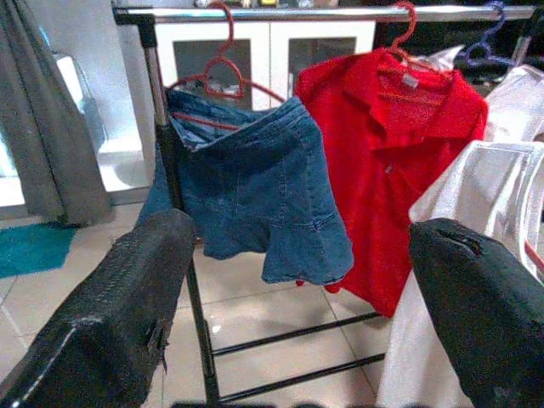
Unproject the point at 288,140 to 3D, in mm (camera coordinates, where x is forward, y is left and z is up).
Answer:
(510, -20, 98)

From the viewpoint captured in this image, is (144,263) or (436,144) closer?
(144,263)

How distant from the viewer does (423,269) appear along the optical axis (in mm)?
94

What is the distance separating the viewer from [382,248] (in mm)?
769

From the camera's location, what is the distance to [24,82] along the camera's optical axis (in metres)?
1.111

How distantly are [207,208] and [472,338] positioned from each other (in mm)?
616

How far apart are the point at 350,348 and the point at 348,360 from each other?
0.041m

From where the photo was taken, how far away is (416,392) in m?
0.504

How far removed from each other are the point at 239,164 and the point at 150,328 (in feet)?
1.644

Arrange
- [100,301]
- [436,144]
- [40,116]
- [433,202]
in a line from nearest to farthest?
[100,301]
[433,202]
[436,144]
[40,116]

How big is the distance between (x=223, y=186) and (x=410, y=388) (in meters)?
0.434

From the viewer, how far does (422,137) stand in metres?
0.615

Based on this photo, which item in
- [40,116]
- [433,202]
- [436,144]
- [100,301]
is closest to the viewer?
[100,301]

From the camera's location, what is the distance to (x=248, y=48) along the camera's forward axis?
1010 millimetres

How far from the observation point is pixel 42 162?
4.100ft

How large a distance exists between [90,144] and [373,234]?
3.640 feet

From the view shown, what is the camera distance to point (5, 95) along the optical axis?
43.88 inches

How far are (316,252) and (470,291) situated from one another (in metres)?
0.508

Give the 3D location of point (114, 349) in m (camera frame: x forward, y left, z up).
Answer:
(0.060, 0.028, -0.025)

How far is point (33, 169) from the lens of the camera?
4.090 ft

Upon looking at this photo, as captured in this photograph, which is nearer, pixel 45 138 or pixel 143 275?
pixel 143 275

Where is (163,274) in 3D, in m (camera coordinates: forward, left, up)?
(0.077, 0.025, -0.015)

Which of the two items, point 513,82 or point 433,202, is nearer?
point 433,202
